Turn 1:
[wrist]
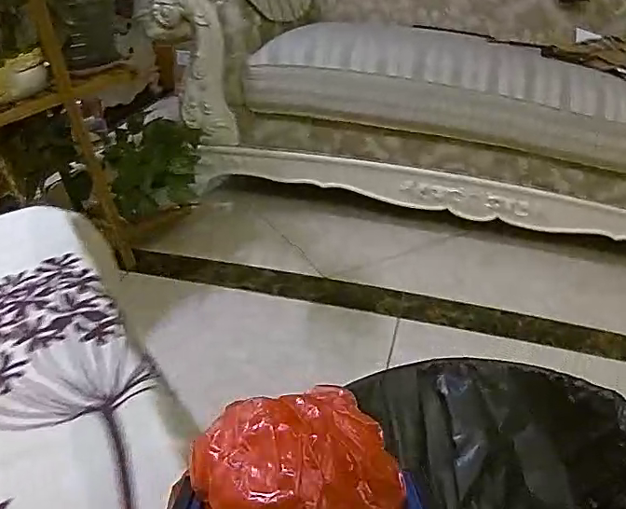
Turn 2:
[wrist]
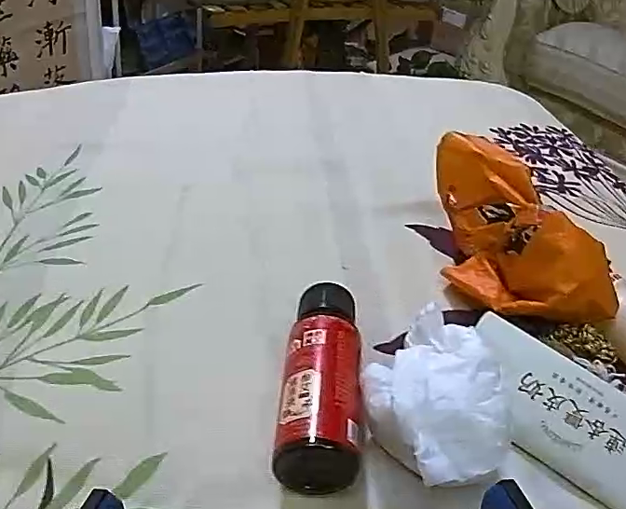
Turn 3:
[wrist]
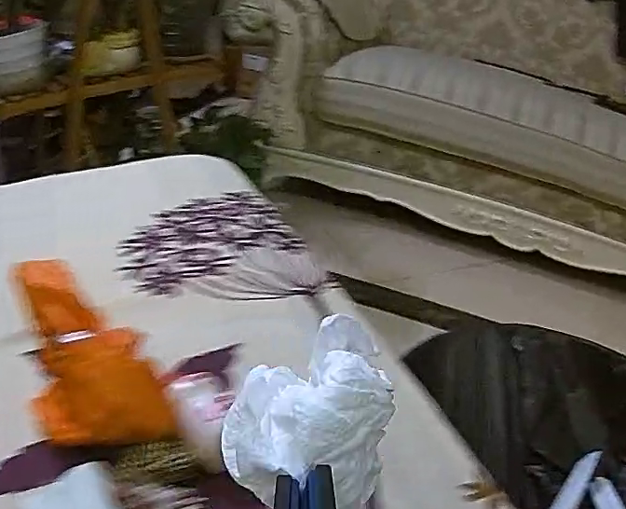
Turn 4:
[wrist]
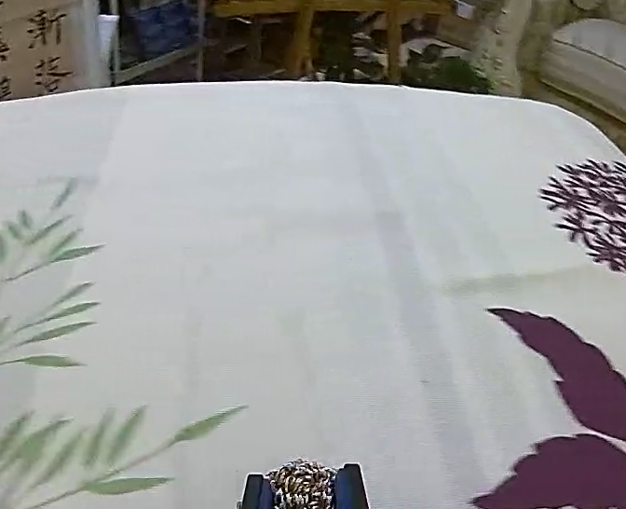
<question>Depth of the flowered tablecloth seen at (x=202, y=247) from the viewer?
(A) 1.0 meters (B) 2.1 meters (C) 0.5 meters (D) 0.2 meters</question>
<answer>D</answer>
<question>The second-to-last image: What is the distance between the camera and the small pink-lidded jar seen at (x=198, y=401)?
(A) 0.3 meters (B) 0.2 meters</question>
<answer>B</answer>
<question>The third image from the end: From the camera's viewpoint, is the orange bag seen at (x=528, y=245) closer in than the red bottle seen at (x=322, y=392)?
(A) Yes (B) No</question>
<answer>B</answer>
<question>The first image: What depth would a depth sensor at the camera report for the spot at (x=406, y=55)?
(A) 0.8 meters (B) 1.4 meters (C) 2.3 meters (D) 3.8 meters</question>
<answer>B</answer>
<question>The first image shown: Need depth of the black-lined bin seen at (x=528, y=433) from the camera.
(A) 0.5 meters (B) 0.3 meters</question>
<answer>B</answer>
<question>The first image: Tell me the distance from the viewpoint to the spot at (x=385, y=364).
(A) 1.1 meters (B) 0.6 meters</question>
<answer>A</answer>
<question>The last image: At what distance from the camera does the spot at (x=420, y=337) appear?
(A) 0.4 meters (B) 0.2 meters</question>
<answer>B</answer>
